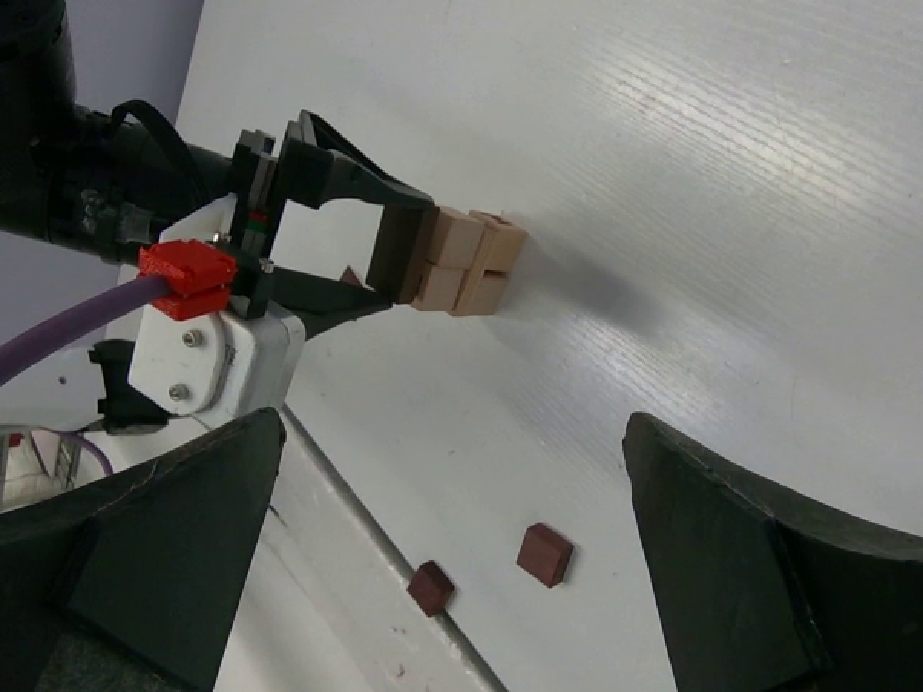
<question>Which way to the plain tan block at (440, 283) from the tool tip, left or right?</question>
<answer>left</answer>
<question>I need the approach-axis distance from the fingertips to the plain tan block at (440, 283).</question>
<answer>184mm</answer>
